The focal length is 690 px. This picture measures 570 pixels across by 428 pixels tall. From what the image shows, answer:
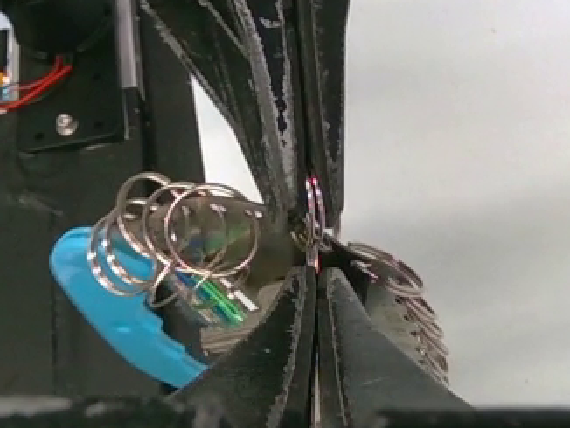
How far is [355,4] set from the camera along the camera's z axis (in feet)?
1.620

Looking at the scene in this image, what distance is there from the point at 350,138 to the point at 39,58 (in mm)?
226

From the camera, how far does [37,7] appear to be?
0.436 meters

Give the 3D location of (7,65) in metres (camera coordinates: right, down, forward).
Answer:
(-0.198, -0.107, 0.499)

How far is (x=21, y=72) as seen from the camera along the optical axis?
485 millimetres

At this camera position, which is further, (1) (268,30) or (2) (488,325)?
(2) (488,325)

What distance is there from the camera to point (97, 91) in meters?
0.471

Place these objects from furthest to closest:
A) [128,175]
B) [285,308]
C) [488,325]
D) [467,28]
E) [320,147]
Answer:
[467,28], [128,175], [488,325], [320,147], [285,308]

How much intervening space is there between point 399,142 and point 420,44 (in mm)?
81

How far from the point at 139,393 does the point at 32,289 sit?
0.096m

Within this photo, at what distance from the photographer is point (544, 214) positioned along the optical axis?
1.337ft

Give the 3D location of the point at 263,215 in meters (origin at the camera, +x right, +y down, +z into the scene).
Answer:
(-0.005, 0.000, 0.161)

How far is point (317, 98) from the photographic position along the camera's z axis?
140mm

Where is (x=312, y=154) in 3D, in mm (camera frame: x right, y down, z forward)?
(6, -13, 146)

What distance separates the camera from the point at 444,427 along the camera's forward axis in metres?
0.034

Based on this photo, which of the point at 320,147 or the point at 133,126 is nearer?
the point at 320,147

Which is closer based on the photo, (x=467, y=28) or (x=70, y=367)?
(x=70, y=367)

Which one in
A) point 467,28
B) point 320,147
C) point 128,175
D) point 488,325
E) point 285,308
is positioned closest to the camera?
point 285,308

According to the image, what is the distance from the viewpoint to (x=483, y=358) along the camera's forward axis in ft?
1.230

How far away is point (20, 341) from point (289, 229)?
0.989 ft

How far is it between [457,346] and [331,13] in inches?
11.15

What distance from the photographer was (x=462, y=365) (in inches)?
14.75
